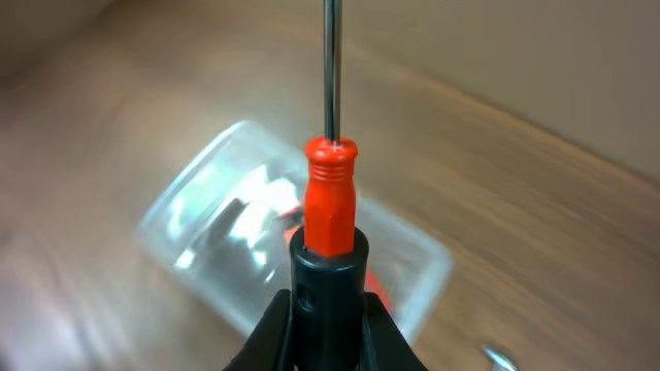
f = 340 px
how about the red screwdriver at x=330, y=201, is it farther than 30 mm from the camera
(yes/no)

yes

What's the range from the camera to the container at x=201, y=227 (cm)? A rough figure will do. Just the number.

48

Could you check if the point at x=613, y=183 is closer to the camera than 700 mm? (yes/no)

yes

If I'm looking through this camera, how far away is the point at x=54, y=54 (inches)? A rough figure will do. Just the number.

26

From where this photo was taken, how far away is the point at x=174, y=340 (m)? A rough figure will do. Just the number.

0.42

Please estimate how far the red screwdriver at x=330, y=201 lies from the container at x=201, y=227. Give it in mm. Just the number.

447

